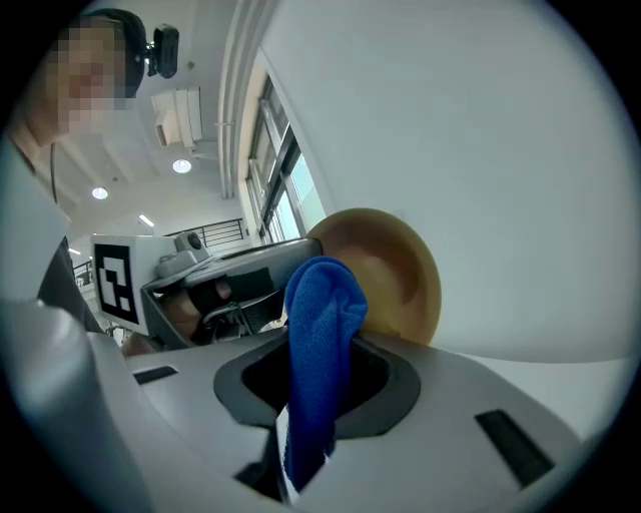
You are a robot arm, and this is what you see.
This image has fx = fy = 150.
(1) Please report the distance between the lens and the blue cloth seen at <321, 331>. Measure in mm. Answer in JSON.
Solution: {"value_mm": 78}
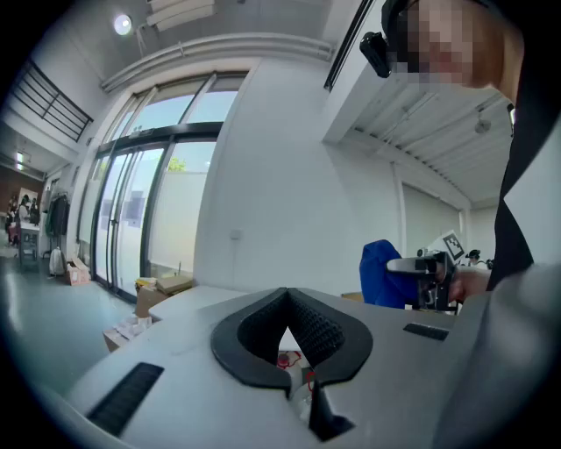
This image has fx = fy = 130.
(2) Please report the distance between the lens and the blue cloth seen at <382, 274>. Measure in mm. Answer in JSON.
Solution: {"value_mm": 202}
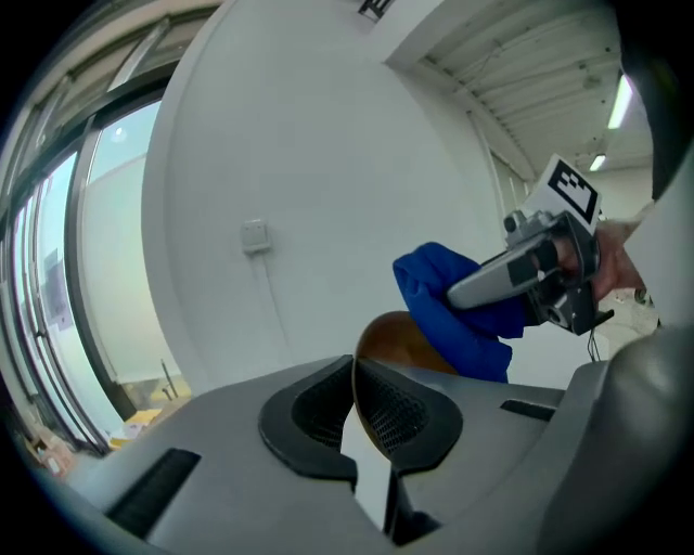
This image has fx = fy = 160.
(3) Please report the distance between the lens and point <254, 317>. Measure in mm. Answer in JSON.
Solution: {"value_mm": 450}
